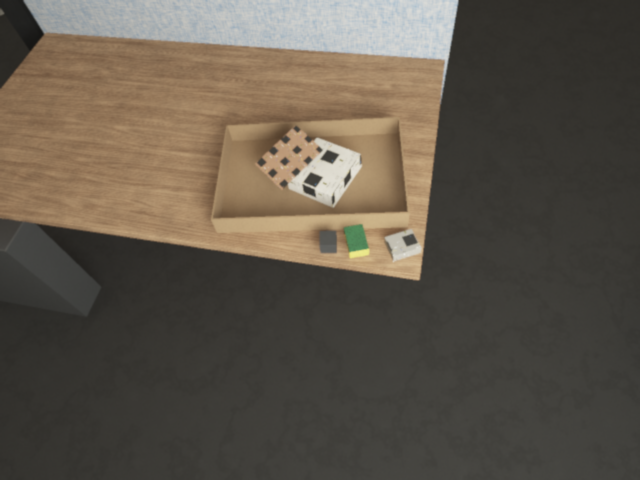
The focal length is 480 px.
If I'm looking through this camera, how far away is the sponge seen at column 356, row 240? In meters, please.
1.43
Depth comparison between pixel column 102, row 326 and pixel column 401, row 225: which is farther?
pixel column 102, row 326
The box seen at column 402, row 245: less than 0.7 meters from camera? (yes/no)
no
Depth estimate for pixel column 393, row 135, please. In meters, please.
1.69
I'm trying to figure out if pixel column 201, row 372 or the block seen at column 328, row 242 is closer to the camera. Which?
block seen at column 328, row 242
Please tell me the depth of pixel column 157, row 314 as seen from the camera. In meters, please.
2.21
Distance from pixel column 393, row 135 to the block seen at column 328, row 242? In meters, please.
0.52
